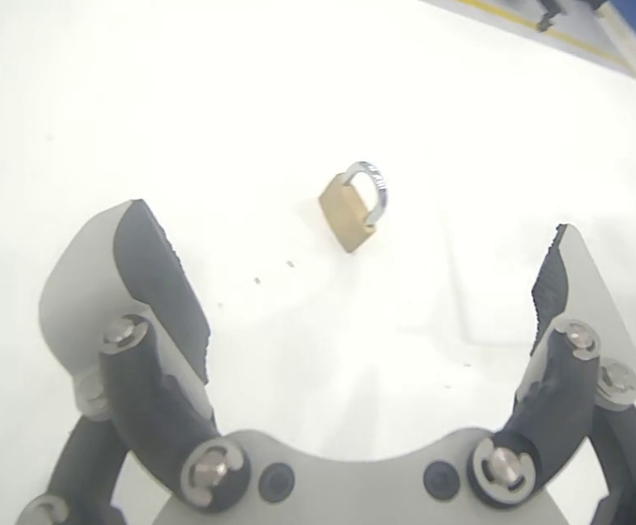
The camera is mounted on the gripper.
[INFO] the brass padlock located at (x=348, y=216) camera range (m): 0.256
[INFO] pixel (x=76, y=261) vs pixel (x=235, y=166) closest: pixel (x=76, y=261)
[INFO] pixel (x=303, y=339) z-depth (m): 0.241
